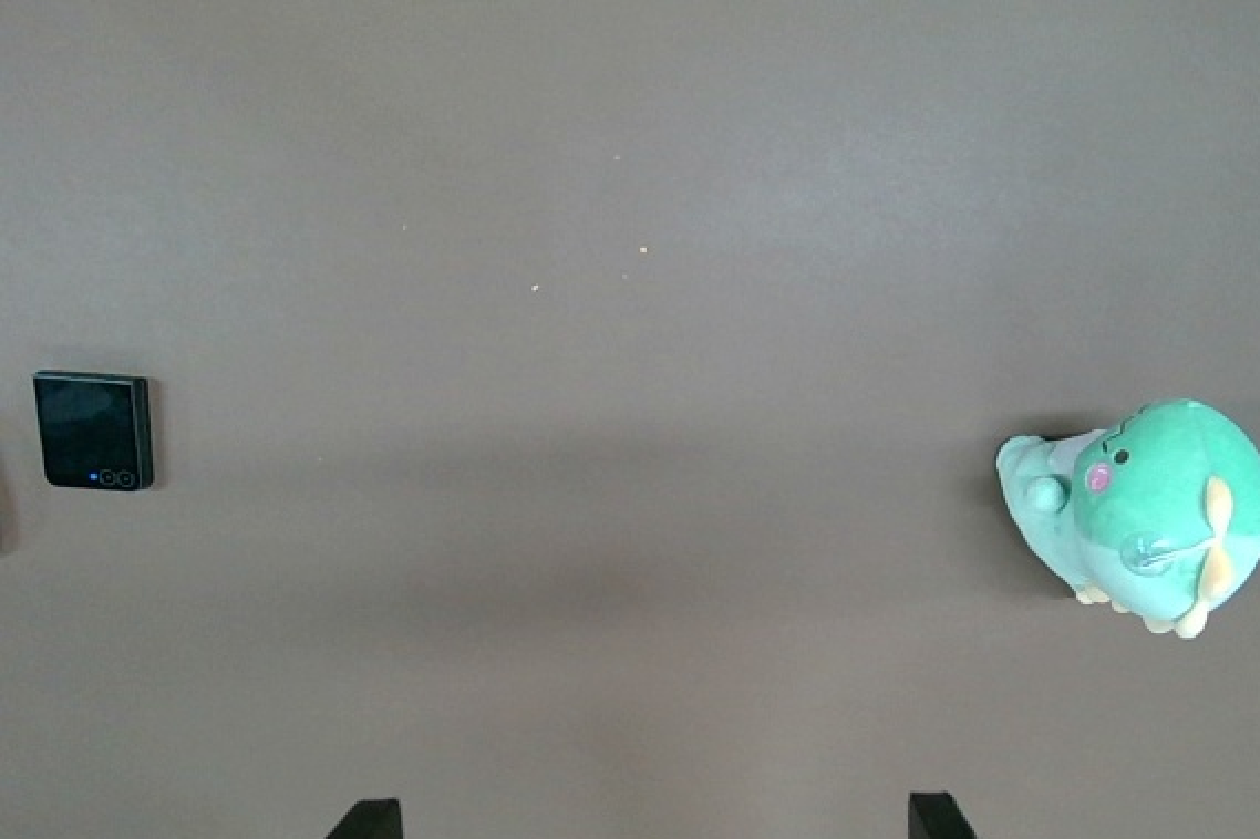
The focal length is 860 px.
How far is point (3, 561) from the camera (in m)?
0.654
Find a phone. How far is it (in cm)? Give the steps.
Position in the image: (96, 430)
Edges: (38, 430), (151, 430)
Size in pixels = 151 − 38 = 113 px
True size ≈ 7.9 cm
Depth = focal length × true size ÷ size in pixels = 860 × 7.9 ÷ 113 = 60.1 cm
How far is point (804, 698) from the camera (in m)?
0.669
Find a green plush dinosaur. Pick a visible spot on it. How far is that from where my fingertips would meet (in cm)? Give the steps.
Where the fingertips would meet: at (657, 811), depth ≈ 16.4 cm
Green plush dinosaur: at (1152, 512), depth ≈ 45.3 cm
Forward = object depth − fingertip depth = 45.3 − 16.4 = 28.9 cm
Right of the fingertips ≈ 24.4 cm
Down from the fingertips ≈ -5.3 cm
Straight-line distance = √(forward² + right² + down²) = √(28.9² + 24.4² + (-5.3)²) = 38.2 cm
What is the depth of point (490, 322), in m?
0.604
